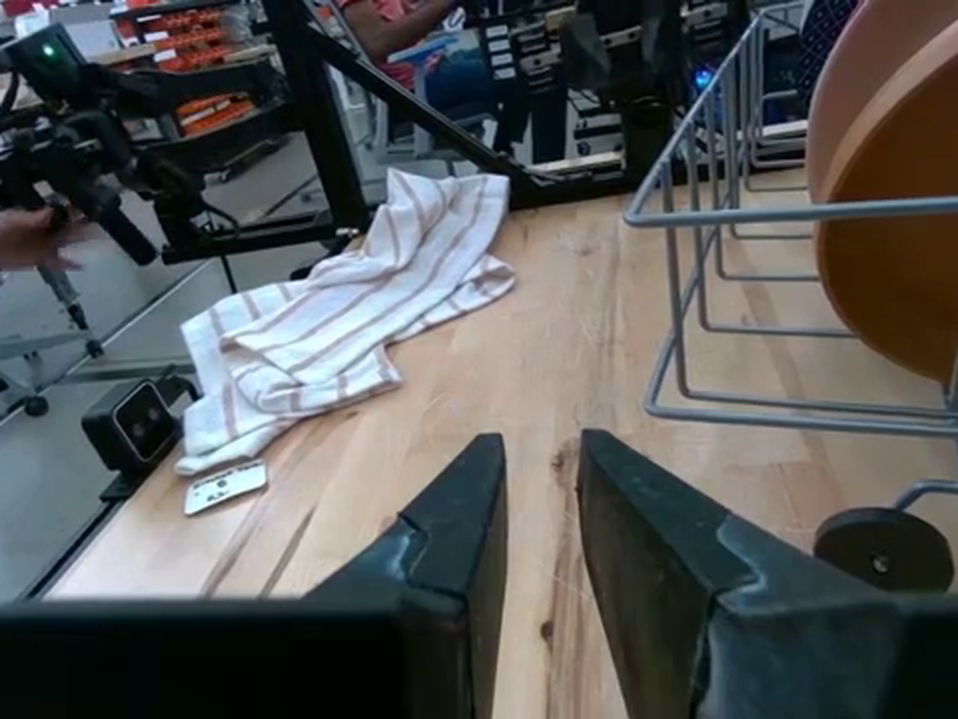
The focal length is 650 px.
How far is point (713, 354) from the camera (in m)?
0.421
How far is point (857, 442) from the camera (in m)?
0.324
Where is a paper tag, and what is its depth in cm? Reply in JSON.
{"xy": [238, 480], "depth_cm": 40.5}
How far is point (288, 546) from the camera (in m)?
0.349
